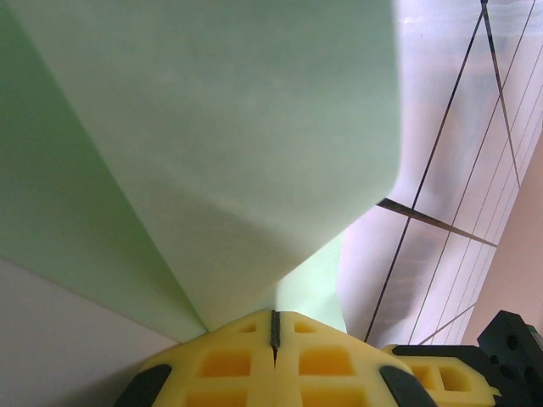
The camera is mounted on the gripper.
Q: How far does the camera sit from the mint-green paper sheet at x=212, y=127?
A: Roughly 6.2 cm
Q: What's the distance between the surface at x=165, y=338 and the surface at x=495, y=243?
A: Roughly 57.4 cm
Q: What's the spatial distance between the surface at x=520, y=367 and the mint-green paper sheet at x=212, y=127?
A: Roughly 16.3 cm
Q: Can you estimate how far the surface at x=347, y=14 is from the surface at x=448, y=213?
A: Roughly 17.7 cm
